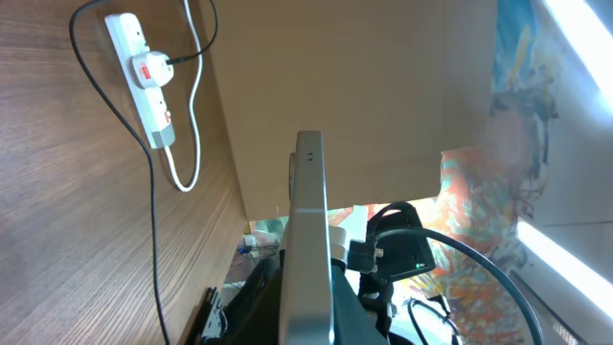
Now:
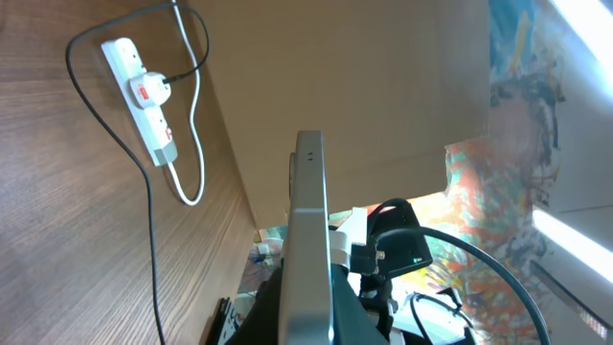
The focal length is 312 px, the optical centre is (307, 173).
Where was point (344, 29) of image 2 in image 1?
[352, 26]
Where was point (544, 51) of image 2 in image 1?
[542, 66]
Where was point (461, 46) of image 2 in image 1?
[466, 54]
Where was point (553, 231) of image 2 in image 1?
[535, 244]
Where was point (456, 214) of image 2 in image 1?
[443, 220]
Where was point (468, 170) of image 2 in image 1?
[459, 177]
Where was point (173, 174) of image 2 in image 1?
[169, 159]
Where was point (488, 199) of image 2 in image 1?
[475, 208]
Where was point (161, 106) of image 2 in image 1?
[162, 88]
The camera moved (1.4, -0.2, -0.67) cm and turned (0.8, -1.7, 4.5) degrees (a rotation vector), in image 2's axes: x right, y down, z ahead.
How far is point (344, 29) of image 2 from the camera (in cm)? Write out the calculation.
Match in image 1: (352, 26)
Lens distortion: small
Corrected for the turn = (352, 26) rotated by (-0.8, 1.7, -4.5) degrees = (350, 27)
Disparity in x = 350 - 344 = 6 px, too small to triangulate
Estimated depth ≈ 82.9 cm
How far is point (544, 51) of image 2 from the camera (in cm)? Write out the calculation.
Match in image 1: (542, 66)
Lens distortion: small
Corrected for the turn = (542, 66) rotated by (-0.8, 1.7, -4.5) degrees = (546, 50)
Disparity in x = 546 - 544 = 2 px, too small to triangulate
Estimated depth ≈ 228.6 cm
